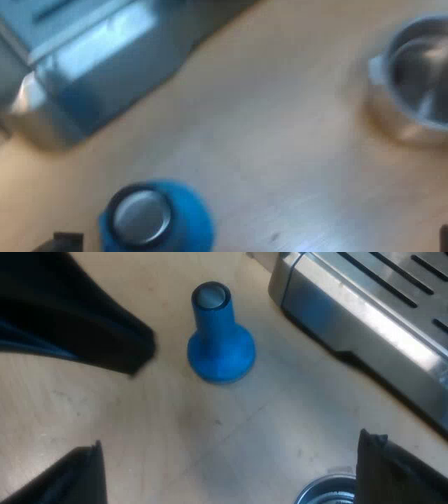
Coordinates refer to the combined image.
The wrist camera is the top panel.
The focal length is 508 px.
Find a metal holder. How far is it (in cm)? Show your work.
Pixel: (442, 80)
Endpoints: (435, 16), (435, 145)
Apparent span = 145 - 16 = 129 px
Real span ≈ 6.2 cm
Distance = focal length * real span / apparent span = 508 * 6.2 / 129 = 24.4 cm
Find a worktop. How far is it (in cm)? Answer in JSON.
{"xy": [308, 181], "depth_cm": 25.2}
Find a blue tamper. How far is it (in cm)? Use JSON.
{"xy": [156, 231], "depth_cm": 17.2}
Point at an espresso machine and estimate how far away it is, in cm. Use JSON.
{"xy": [98, 38], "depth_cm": 20.7}
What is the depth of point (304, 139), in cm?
25.8
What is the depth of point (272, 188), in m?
0.249
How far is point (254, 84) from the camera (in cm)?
26.5
